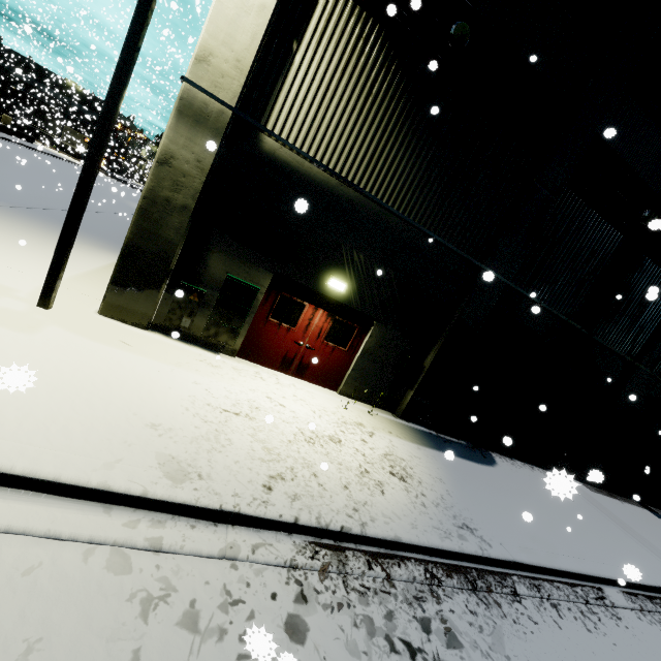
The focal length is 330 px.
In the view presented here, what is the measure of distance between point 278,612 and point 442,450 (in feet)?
22.2

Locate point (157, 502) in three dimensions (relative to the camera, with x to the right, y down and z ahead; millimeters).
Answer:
(-1882, 1871, 3596)

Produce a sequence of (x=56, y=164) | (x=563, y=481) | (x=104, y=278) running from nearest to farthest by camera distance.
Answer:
(x=563, y=481)
(x=104, y=278)
(x=56, y=164)

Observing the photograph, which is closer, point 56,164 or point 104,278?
point 104,278

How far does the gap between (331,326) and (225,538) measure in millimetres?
5683

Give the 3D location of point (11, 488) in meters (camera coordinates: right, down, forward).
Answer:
(-3.04, 1.50, 3.15)

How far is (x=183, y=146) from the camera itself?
640cm

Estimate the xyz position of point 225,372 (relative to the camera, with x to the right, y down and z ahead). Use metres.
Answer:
(-2.29, 0.91, 7.21)

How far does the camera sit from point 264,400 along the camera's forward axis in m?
6.86

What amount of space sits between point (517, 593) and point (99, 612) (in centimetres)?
585

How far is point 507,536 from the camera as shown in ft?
20.9

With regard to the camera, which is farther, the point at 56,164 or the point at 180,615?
the point at 56,164

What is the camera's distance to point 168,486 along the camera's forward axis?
12.2ft

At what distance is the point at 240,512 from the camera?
3.93 metres

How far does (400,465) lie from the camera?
7.03 meters

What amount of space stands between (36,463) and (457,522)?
6.24m

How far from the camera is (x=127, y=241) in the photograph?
6.65m

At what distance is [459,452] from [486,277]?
5.86m

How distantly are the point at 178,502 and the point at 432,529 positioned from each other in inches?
156

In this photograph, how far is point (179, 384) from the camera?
19.2 ft

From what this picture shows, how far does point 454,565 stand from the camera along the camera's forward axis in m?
5.15

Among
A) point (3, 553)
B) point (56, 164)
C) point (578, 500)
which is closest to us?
point (3, 553)

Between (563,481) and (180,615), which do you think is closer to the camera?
(563,481)
